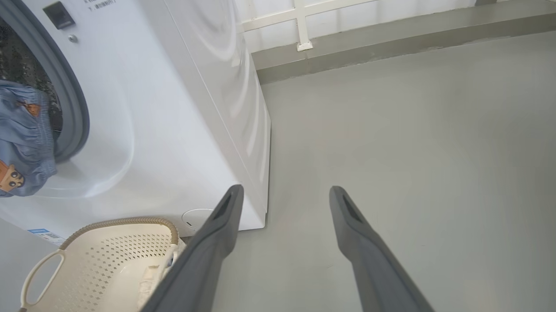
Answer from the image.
Find the distance between the spot at (247, 123) and the camera. 46.3 cm.
What's the straight distance from the spot at (247, 123) over to the spot at (113, 159)? 24.0 cm.
Which sits in front relative to the camera, the spot at (133, 205) or the spot at (506, 86)? The spot at (133, 205).
